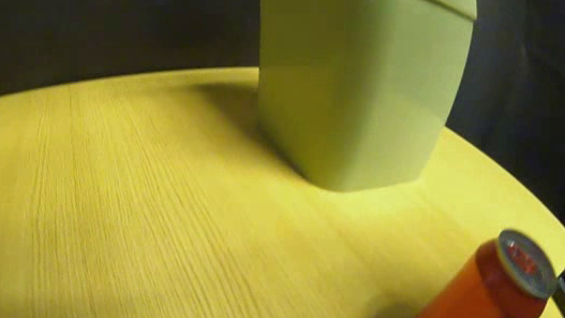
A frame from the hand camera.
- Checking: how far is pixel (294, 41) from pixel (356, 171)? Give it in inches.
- About 6.3 inches.
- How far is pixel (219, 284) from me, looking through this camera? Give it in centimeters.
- That's 21.8 centimeters.
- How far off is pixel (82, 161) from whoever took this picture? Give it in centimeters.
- It's roughly 30.5 centimeters from the lens.
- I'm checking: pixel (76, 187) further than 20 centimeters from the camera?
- yes
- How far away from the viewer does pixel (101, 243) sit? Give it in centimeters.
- Roughly 21.9 centimeters.
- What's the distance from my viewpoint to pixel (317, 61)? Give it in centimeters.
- Somewhere near 32.1 centimeters.
